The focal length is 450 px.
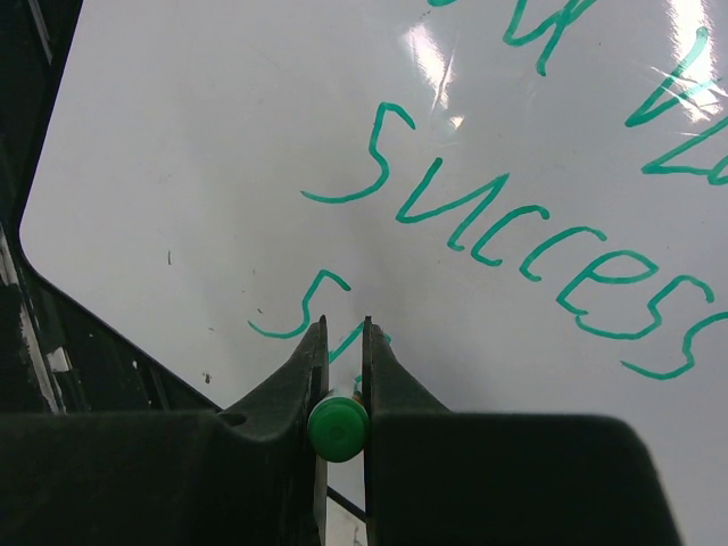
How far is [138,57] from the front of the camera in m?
0.175

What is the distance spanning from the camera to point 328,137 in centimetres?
16.8

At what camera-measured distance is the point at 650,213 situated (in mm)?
151

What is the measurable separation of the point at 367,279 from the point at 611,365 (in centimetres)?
10.1

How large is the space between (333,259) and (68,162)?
0.129 metres

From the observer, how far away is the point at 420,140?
0.160 metres

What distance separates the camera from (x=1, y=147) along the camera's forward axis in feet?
1.008

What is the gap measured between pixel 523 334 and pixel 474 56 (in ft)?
0.341

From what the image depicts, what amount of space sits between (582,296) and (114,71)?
20.5cm

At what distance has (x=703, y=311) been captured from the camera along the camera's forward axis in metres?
0.157

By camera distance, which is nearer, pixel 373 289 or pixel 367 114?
pixel 367 114

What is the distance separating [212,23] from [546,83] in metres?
0.121

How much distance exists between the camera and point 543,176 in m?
0.155

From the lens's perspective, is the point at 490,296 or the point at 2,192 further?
the point at 2,192

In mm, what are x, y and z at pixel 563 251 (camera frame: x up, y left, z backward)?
(9, -72, -162)

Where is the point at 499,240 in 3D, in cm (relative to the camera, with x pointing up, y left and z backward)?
(1.3, -4.9, -16.6)

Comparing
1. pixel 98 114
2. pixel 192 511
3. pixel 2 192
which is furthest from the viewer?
pixel 2 192

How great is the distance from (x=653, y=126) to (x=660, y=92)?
0.033 feet

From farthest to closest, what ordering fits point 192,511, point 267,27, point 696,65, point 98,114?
point 98,114 > point 267,27 > point 696,65 > point 192,511

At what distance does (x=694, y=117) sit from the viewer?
0.454 feet

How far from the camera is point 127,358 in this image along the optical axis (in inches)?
11.26

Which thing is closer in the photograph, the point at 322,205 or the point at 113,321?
the point at 322,205

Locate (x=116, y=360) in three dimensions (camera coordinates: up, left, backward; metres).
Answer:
(-0.055, 0.162, -0.287)
